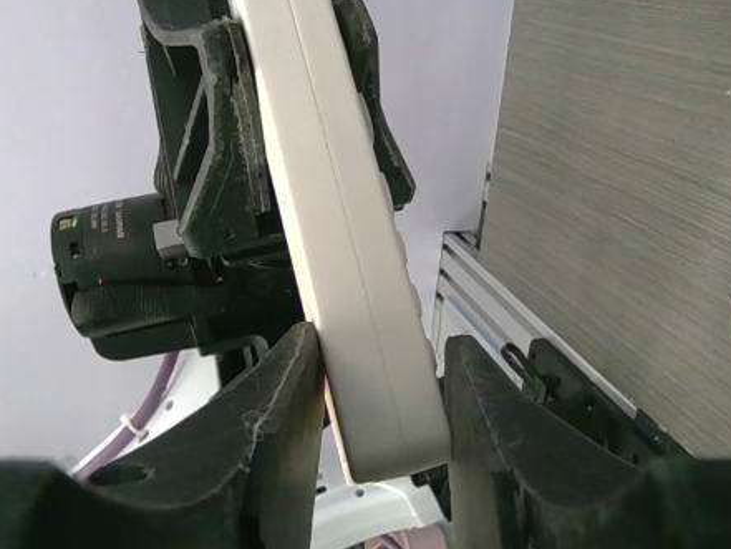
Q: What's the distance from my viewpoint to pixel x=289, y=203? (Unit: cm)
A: 13.4 cm
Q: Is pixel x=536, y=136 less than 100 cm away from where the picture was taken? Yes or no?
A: yes
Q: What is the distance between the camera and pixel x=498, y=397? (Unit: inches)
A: 4.0 in
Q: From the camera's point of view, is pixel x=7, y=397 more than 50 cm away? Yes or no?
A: yes
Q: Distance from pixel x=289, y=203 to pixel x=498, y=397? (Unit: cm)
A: 5.5 cm
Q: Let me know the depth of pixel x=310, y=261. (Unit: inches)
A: 5.1 in
